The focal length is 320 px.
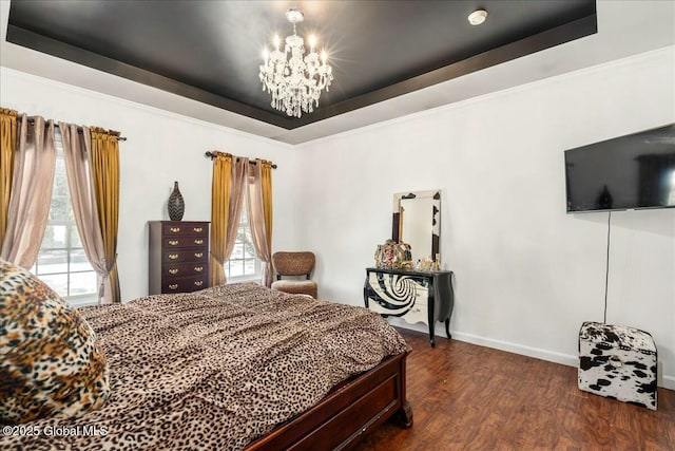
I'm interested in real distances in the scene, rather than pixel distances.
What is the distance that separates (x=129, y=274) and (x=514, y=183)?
430cm

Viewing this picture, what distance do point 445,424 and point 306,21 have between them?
10.2ft

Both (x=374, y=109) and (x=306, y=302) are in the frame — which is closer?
(x=306, y=302)

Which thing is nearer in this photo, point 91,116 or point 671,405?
point 671,405

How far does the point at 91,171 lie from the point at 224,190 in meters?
1.46

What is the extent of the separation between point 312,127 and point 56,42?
276 cm

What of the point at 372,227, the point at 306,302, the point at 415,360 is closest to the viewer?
the point at 306,302

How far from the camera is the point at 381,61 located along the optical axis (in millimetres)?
3178

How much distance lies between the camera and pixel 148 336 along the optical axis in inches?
64.0

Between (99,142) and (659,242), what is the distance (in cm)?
524

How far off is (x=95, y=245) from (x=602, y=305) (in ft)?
16.0

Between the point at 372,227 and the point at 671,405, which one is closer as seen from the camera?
the point at 671,405

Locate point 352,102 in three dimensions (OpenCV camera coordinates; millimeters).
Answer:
(188, -1507, 3982)

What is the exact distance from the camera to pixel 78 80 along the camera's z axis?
316cm

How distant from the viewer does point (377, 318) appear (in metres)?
2.19

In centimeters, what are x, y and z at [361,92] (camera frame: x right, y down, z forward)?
(28, -159, 386)

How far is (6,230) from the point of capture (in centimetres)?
288

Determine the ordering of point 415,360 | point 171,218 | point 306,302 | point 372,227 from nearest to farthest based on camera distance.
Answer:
point 306,302 → point 415,360 → point 171,218 → point 372,227

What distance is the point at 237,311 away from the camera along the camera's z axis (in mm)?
2205

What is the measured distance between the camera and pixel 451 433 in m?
2.01

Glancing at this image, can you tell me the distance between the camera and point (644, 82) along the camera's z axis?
269 centimetres

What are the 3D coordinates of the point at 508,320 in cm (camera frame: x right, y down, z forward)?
(177, 98, 335)

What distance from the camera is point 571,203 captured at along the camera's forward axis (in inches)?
113
